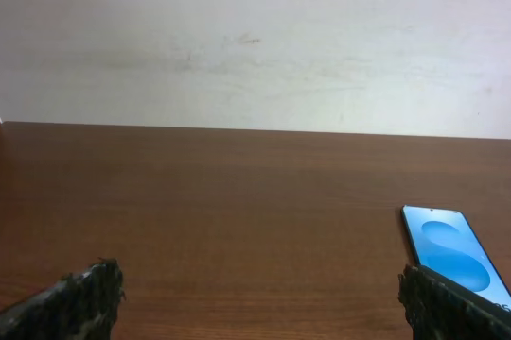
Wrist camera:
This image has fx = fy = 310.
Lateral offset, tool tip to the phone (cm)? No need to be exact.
Just about 20 centimetres to the right.
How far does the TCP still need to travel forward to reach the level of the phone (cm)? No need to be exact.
About 20 centimetres, forward only.
